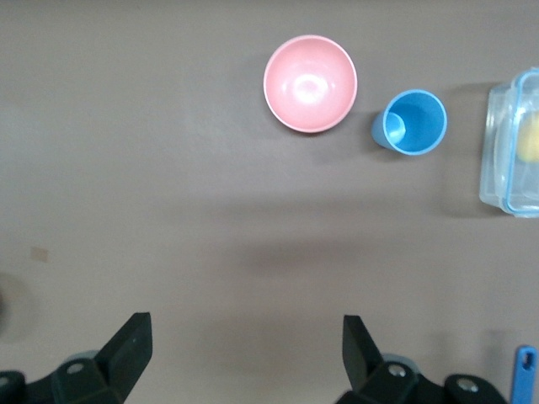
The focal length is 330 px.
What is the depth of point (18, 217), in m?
0.56
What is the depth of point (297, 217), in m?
0.55
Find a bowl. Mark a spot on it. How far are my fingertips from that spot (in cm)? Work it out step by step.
Where the fingertips would meet: pixel (250, 321), depth: about 16.4 cm
Bowl: pixel (309, 75), depth: about 50.2 cm
Ahead = object depth - fingertip depth = 50.2 - 16.4 = 33.8 cm
Right of the fingertips: about 6.9 cm
Down from the fingertips: about -25.8 cm
Distance = sqrt(ahead^2 + right^2 + down^2) = sqrt(33.8^2 + 6.9^2 + (-25.8)^2) = 43.1 cm
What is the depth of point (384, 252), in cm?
55.7
